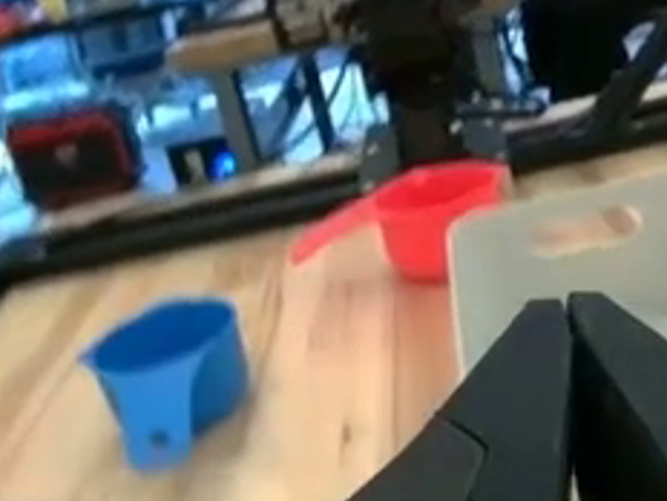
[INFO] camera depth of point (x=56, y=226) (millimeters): 876
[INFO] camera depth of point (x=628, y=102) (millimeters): 724
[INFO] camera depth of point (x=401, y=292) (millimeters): 587
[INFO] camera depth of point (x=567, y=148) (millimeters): 737
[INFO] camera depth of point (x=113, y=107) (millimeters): 3832
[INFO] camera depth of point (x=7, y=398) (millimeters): 601
